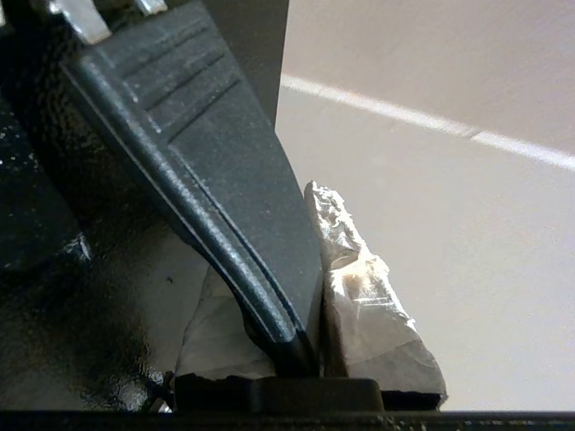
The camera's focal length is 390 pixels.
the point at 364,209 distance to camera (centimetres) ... 37.5
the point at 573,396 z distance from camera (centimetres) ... 32.6
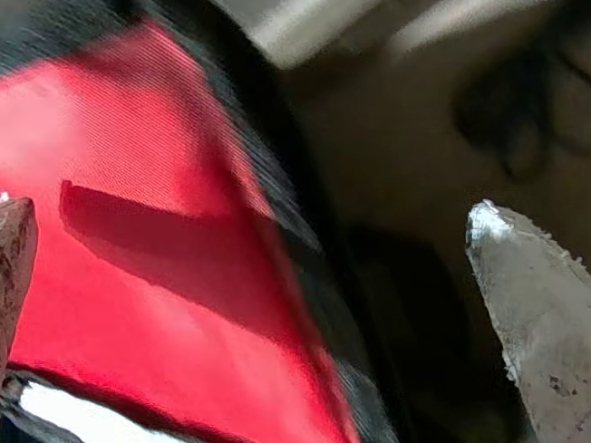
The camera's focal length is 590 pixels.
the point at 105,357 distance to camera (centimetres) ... 23.9
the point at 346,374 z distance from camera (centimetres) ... 16.8
